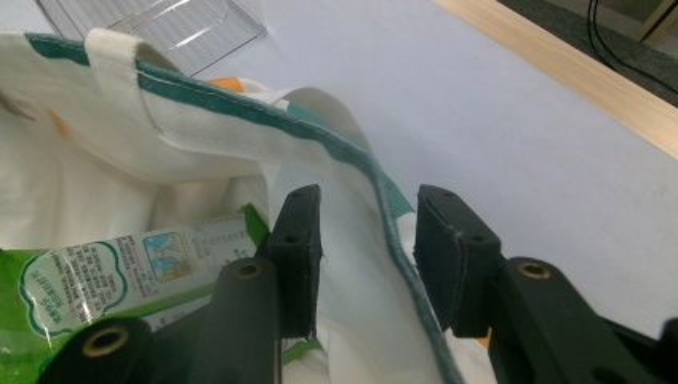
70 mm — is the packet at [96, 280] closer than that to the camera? No
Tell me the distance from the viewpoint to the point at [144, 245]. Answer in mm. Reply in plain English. I'd estimate 189 mm.
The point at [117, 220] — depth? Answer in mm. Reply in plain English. Close to 228 mm.
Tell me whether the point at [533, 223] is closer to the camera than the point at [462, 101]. Yes
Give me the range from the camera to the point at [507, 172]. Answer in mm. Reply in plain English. Maybe 263 mm.
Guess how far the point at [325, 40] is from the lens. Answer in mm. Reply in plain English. I'd estimate 338 mm.
